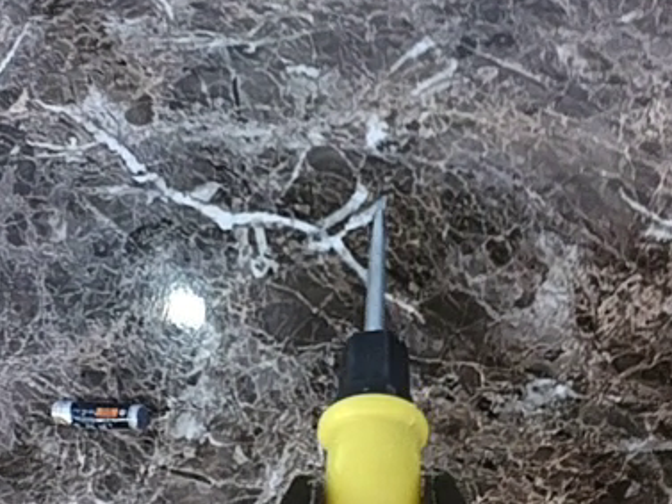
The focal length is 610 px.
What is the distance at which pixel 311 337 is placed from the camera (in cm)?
22.3

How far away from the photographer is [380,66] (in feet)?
0.828

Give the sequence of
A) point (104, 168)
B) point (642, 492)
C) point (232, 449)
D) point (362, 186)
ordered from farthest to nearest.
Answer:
1. point (104, 168)
2. point (362, 186)
3. point (232, 449)
4. point (642, 492)

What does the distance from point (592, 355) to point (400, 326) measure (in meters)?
0.069

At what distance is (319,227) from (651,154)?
0.438ft

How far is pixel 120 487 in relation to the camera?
0.725 ft

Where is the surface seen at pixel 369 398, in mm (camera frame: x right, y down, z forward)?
(5, 24, 99)

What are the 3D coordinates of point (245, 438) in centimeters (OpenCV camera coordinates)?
(-3.4, 6.9, 21.7)

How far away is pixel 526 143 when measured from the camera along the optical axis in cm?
22.8

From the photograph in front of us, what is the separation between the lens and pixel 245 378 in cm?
22.4

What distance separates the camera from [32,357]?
247 millimetres

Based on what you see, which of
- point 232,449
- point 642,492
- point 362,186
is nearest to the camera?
point 642,492

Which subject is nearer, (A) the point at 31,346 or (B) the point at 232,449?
(B) the point at 232,449

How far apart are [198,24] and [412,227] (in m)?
0.153

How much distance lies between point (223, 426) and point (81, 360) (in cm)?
7.1

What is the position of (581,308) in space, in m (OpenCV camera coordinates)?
(0.086, 0.021, 0.204)

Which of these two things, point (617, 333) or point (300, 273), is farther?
point (300, 273)

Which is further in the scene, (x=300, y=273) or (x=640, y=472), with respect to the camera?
(x=300, y=273)

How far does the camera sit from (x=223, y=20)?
28.1cm

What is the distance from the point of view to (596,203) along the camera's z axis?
214mm

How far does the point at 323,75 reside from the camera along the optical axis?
257mm

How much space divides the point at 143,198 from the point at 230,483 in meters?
0.126
